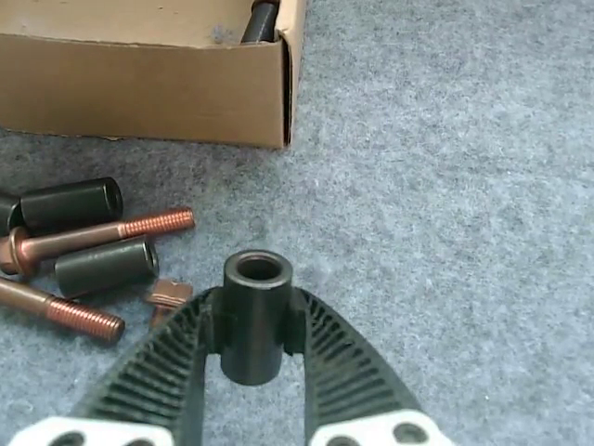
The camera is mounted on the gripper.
Q: Verify: the spot at [262, 108] has smaller depth from the camera than the spot at [312, 323]. (yes/no)
A: No.
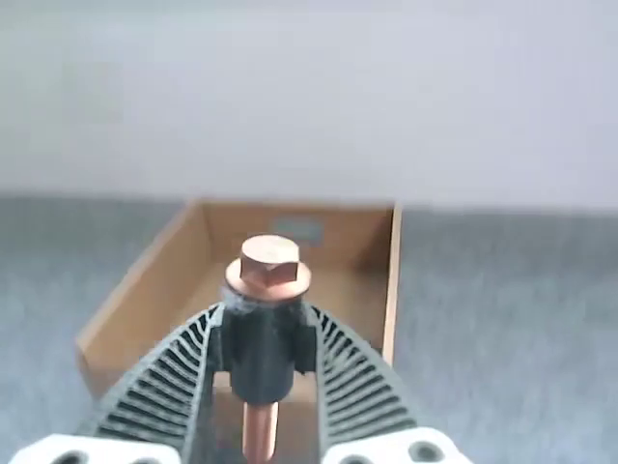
Q: Verify: the spot at [325, 157] has smaller depth from the camera than the sleeved bolt at [267, 266]. (yes/no)
A: No.
